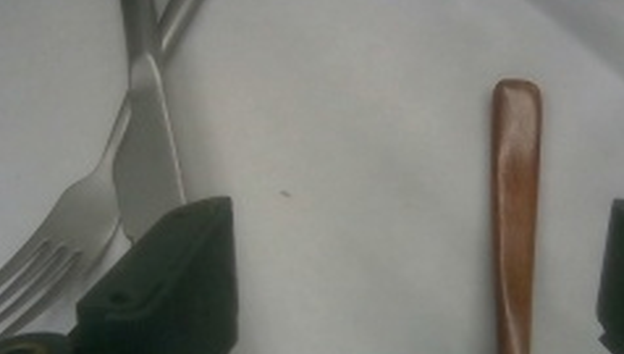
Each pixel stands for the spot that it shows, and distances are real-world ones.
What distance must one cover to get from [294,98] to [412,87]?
0.134 ft

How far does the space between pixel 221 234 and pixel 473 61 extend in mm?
133

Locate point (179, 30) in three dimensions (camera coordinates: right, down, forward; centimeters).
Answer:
(-4.7, -5.3, 21.3)

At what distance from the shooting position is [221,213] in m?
0.096

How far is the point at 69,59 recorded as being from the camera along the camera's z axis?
0.216m

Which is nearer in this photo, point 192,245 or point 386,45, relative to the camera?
point 192,245

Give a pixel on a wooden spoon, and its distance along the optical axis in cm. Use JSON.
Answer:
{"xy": [515, 274], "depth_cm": 16.3}

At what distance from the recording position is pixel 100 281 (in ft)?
0.246

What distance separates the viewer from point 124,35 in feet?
0.710

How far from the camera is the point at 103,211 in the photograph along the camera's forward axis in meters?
0.192

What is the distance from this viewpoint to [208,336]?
0.282 feet

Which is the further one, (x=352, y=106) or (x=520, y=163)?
(x=352, y=106)

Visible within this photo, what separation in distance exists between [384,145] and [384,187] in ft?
0.048

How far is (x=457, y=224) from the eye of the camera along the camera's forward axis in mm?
177

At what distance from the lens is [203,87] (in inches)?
8.08

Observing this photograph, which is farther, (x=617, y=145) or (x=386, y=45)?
(x=386, y=45)

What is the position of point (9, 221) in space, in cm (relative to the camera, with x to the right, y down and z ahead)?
(-9.9, 1.5, 19.7)

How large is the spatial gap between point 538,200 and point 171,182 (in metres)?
0.119
